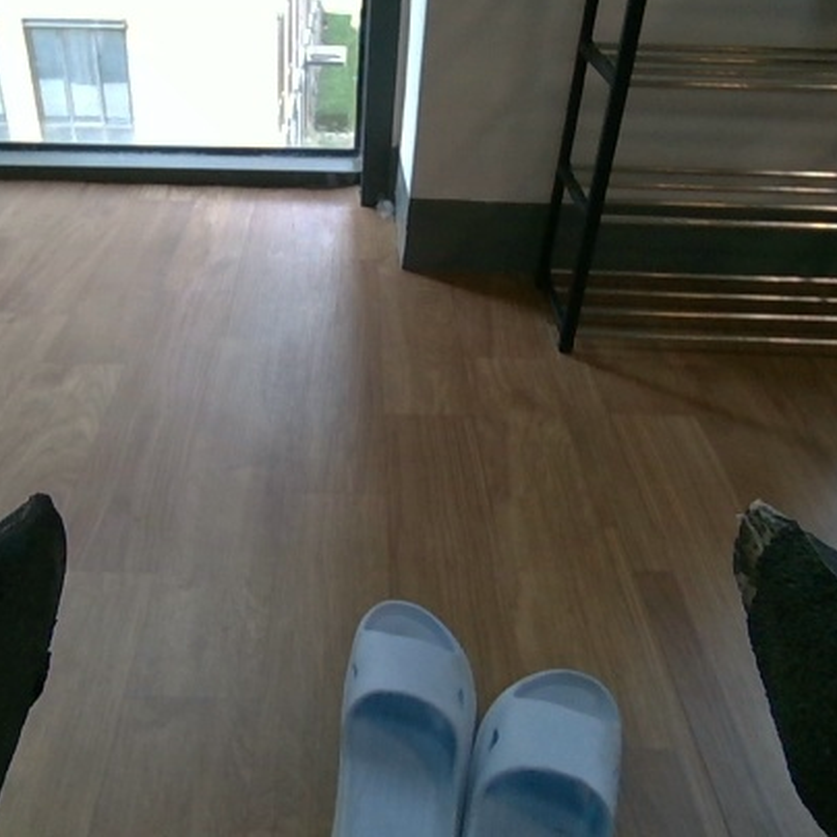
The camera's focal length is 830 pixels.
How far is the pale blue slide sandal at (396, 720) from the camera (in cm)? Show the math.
Real span ≈ 9.3 cm
Opposite edges: (342, 716), (474, 727)
Apparent span = √((474 - 342)² + (727 - 716)²) = 132 px
Depth = focal length × real span / apparent span = 830 × 9.3 / 132 = 58.5 cm
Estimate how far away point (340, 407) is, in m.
0.93
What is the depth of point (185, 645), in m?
0.67
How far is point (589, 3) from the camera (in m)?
1.03
